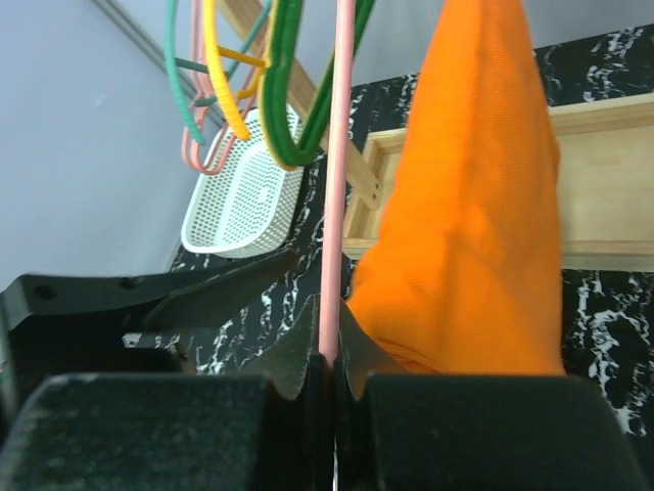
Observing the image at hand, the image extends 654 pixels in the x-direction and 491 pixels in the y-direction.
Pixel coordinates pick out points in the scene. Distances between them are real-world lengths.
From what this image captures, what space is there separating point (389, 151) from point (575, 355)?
0.449 metres

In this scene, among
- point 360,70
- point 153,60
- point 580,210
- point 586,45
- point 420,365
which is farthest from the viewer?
point 153,60

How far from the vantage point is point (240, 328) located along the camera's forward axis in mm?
746

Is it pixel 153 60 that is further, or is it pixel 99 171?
pixel 153 60

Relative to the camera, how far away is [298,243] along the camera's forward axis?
30.40 inches

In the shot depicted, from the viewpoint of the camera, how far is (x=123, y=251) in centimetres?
92.7

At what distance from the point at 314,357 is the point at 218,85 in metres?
0.263

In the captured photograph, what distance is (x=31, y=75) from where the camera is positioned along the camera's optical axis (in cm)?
76.0

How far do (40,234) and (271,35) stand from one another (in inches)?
28.83

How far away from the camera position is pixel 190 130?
13.62 inches

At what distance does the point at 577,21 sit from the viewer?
2.162ft

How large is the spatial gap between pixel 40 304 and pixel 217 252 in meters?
0.603

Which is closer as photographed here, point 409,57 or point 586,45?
point 586,45

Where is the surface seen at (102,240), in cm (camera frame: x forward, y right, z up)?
(88.8, -51.0, 2.0)

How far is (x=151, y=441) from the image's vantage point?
0.030m

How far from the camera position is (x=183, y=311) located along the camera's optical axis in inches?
7.52

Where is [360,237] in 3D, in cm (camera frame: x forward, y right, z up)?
(68.2, 5.0, 2.0)
